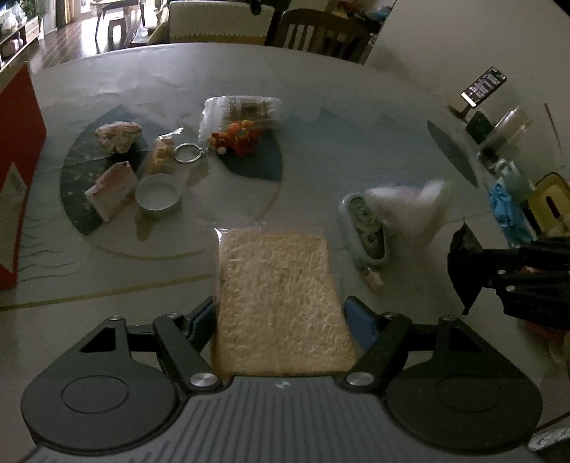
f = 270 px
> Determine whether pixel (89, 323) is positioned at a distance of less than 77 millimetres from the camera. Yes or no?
no
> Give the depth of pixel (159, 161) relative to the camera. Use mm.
215 millimetres
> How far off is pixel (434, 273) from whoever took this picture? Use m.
0.259 metres
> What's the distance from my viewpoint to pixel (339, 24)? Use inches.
33.2 inches
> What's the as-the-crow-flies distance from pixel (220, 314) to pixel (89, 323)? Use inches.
4.3 inches
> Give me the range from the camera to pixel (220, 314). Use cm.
12.9 centimetres
